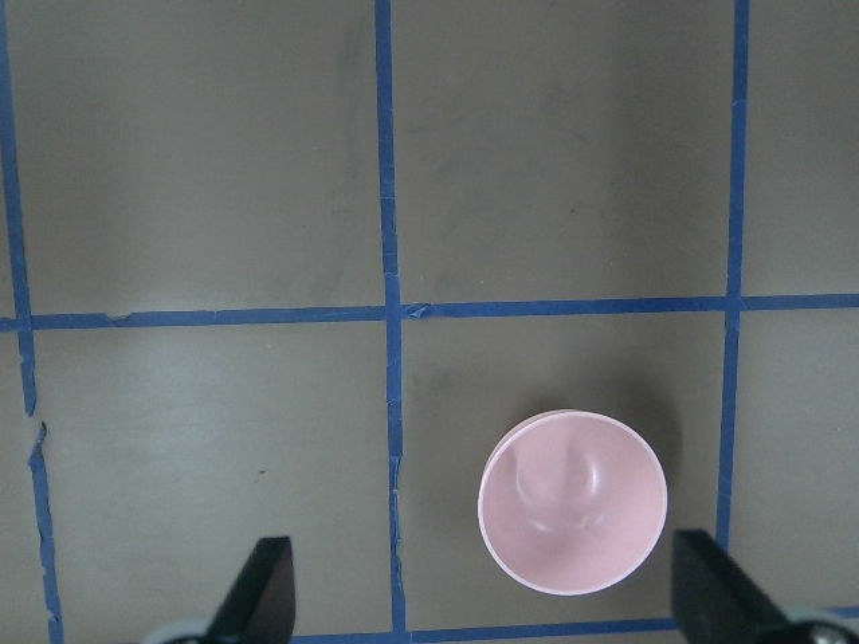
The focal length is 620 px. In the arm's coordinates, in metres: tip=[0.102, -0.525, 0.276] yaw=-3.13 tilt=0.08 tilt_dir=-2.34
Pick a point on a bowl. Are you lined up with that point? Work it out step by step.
Bowl: pixel (573, 503)
Spot straight below the gripper: (432, 390)
Gap right in the image ~ 0.097 m
Gap up in the image ~ -0.084 m
Image right, in the arm's axes = (cos(yaw), sin(yaw)) = (cos(-3.13), sin(-3.13)) = (-1.000, -0.012)
Image up, in the arm's axes = (-sin(yaw), cos(yaw)) = (0.012, -1.000)
Move = gap right * image right + gap up * image up = 0.097 * (-1.000, -0.012) + (-0.084) * (0.012, -1.000) = (-0.098, 0.083) m
New position = tip + move = (0.102, -0.525) + (-0.098, 0.083) = (0.004, -0.442) m
Length of the move = sqrt((-0.098)**2 + 0.083**2) = 0.128 m
Lined up (within 0.02 m)? 0.128 >= 0.02, so no
